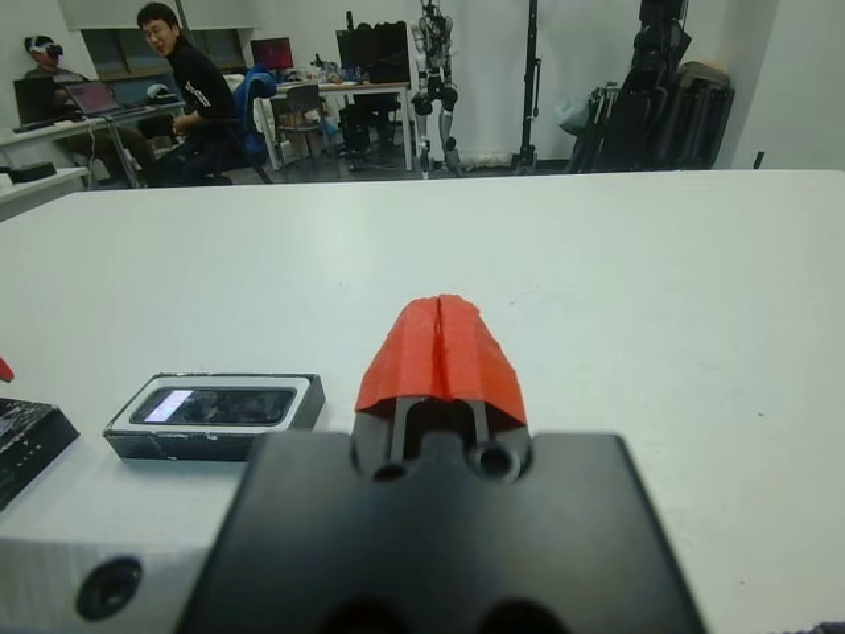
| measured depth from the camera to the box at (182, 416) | 213 mm. |
